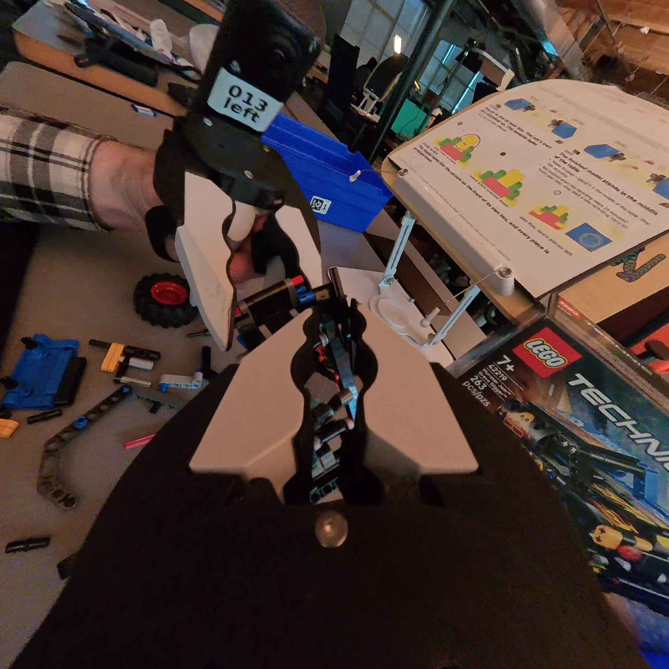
Between the point at [197, 555] and the point at [51, 204], the one that comes first in depth is the point at [197, 555].
The camera's distance to the point at [100, 173] comes out to 8 inches.
Of the point at [593, 449] and the point at [242, 310], the camera is closer to the point at [242, 310].
Between the point at [662, 47] and the point at [386, 420], the one more in the foreground is the point at [386, 420].
The distance separating the point at [662, 47] and the point at [51, 204] is roughly 323 inches.
